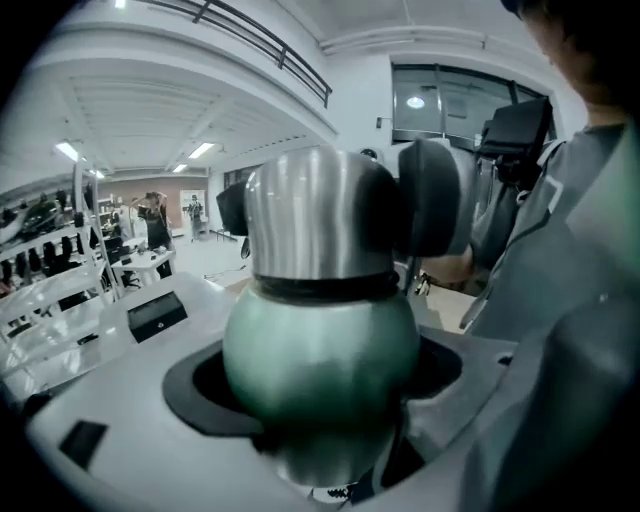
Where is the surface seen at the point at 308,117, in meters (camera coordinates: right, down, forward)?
(-0.149, -2.041, 1.808)

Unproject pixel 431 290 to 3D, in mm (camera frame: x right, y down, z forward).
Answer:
(2143, 704, 2437)

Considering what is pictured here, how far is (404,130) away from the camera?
2.111 metres

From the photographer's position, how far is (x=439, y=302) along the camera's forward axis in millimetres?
2072

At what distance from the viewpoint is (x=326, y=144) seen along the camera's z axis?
8.229 feet

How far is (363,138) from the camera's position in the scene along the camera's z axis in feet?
7.599

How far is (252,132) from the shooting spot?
248.4 centimetres

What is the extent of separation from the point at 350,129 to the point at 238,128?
216.5cm

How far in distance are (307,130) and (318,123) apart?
0.924ft

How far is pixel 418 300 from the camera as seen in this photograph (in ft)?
6.961

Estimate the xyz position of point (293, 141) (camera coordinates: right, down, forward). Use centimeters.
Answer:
(-56.4, -253.8, 293.7)

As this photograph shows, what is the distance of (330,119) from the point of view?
2.109 meters

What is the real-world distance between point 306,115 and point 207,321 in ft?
8.698

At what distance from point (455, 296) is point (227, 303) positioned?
3.500m

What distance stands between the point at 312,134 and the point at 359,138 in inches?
35.41

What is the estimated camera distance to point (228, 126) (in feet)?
6.835

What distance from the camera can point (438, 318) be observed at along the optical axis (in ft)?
5.628
